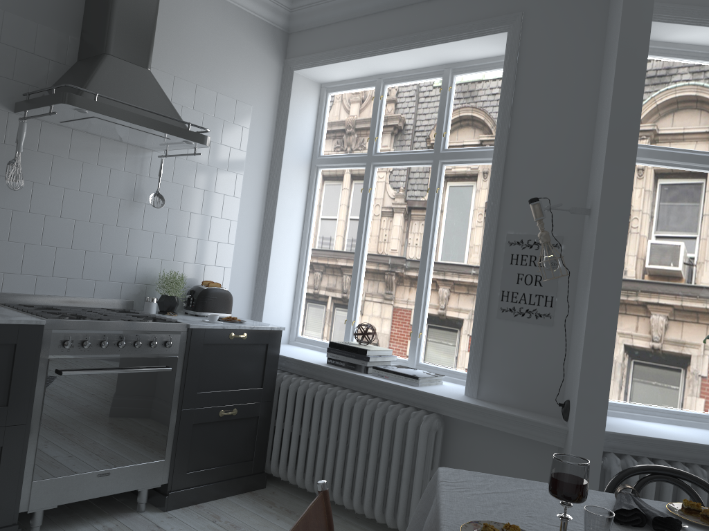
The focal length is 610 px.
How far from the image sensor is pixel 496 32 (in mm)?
3468

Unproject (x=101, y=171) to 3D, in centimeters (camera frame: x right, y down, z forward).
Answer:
(-148, -55, 358)

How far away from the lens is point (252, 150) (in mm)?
4414

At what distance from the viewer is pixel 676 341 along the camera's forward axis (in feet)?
10.8

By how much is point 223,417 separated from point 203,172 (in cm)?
162

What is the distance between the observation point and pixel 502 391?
3223mm

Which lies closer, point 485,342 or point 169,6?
point 485,342

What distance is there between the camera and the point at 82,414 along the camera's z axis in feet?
9.76

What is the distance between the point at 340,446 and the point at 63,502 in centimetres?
146

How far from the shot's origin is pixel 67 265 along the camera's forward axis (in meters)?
3.47

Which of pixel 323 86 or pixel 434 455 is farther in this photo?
pixel 323 86

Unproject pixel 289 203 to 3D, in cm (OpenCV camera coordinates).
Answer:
(-49, -46, 461)

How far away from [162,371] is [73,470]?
63 centimetres

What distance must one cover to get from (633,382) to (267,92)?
3.09m

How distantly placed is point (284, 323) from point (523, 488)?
3.05 m

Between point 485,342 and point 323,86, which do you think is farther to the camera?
point 323,86

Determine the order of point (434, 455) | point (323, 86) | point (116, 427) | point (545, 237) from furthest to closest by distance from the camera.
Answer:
1. point (323, 86)
2. point (434, 455)
3. point (116, 427)
4. point (545, 237)

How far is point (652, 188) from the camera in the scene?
3332mm

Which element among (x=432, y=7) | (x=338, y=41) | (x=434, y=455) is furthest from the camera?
(x=338, y=41)

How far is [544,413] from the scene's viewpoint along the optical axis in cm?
307

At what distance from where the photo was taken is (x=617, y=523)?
160cm

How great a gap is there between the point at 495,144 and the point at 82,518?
2.95 meters

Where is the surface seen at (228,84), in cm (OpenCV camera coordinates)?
(-87, -124, 421)
